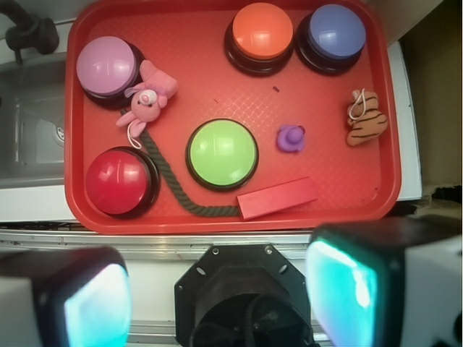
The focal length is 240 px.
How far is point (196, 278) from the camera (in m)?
0.266
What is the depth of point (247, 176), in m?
0.270
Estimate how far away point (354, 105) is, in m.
0.271
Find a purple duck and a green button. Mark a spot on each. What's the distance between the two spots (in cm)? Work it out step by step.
Purple duck: at (291, 138), depth ≈ 27.1 cm
Green button: at (222, 155), depth ≈ 26.2 cm
Gap in the image plane ≈ 8.1 cm
Depth gap = 27.1 - 26.2 = 0.9 cm
Straight-line distance = √(gap in the image plane² + depth gap²) = √(8.1² + 0.9²) = 8.1 cm
